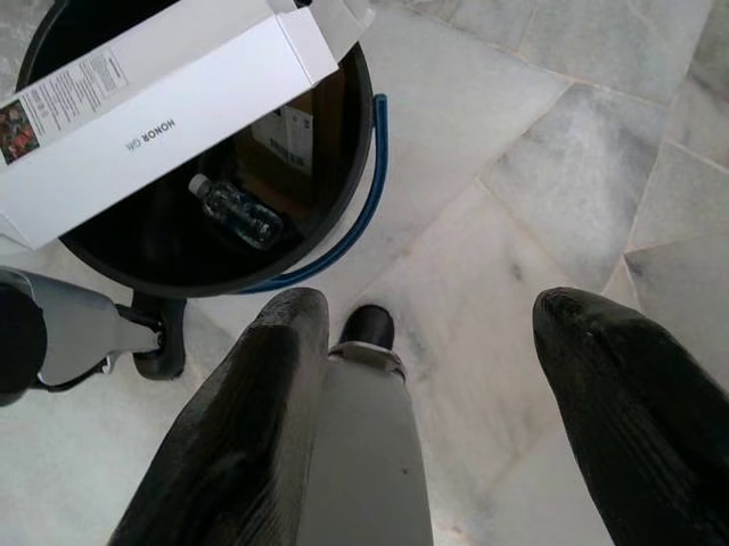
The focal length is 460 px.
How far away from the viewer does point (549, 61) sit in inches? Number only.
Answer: 24.4
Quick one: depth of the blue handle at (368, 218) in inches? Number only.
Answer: 16.3
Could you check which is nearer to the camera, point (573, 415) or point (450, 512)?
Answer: point (573, 415)
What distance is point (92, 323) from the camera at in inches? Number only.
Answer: 16.6
